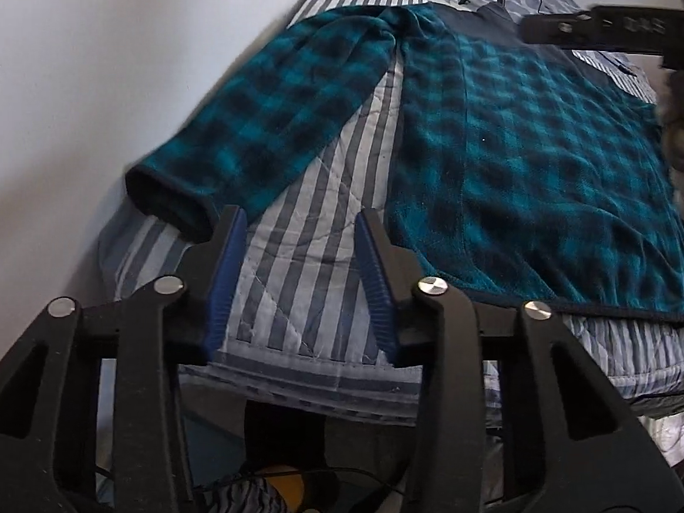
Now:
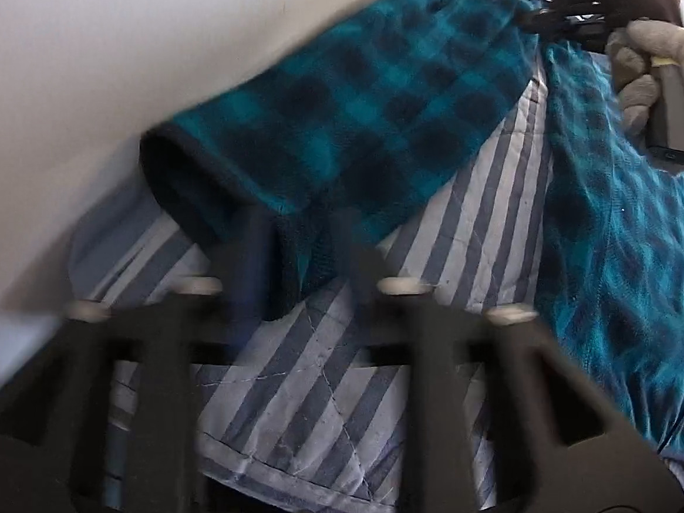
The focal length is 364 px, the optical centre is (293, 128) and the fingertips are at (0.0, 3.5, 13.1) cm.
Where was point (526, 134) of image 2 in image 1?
[382, 112]
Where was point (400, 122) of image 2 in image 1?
[277, 131]
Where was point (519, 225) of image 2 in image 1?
[380, 171]
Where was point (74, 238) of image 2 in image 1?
[100, 244]
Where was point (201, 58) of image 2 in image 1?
[145, 125]
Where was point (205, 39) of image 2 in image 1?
[145, 113]
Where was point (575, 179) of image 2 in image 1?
[416, 129]
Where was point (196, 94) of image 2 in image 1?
[149, 145]
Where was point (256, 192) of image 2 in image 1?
[191, 189]
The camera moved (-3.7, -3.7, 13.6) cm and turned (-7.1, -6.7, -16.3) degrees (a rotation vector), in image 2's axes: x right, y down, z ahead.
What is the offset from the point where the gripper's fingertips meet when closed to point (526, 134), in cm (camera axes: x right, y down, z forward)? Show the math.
Match in image 1: (382, 112)
Lens distortion: too large to triangulate
Estimated depth ≈ 25.5 cm
Right of the camera ≈ 19.2 cm
Down from the camera ≈ 0.6 cm
From the fingertips = (right, down, depth) - fingertips = (19.2, 0.6, 25.5) - (0.0, 3.5, 13.1) = (19.2, -2.9, 12.4) cm
Would closing now pinch that exact spot? no
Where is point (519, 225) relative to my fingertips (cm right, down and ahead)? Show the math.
Match in image 1: (380, 171)
Lens distortion: too large to triangulate
Estimated depth ≈ 20.2 cm
Right of the camera ≈ 15.1 cm
Down from the camera ≈ 6.5 cm
From the fingertips = (right, down, depth) - fingertips = (15.1, 6.5, 20.2) - (0.0, 3.5, 13.1) = (15.1, 3.0, 7.1) cm
Would closing now pinch that exact spot? no
